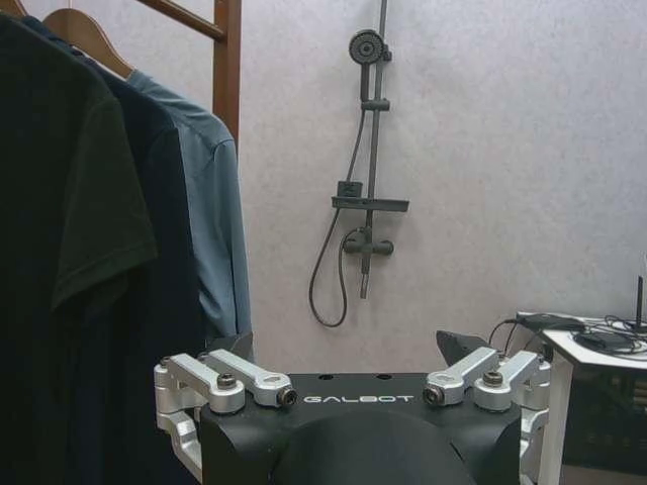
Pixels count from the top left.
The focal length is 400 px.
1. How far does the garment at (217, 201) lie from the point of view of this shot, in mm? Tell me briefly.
The distance between the lens and the garment at (217, 201) is 516 mm.
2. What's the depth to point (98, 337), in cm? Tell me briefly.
From the lens, point (98, 337) is about 43.1 cm away.
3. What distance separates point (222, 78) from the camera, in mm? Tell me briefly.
The distance from the camera to point (222, 78) is 757 mm.
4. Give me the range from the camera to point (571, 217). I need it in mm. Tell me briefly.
The camera is separated from point (571, 217) by 1453 mm.
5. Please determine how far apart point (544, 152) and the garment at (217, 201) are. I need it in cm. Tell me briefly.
The garment at (217, 201) lies at a distance from point (544, 152) of about 135.5 cm.
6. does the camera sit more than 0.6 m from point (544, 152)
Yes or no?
Yes.
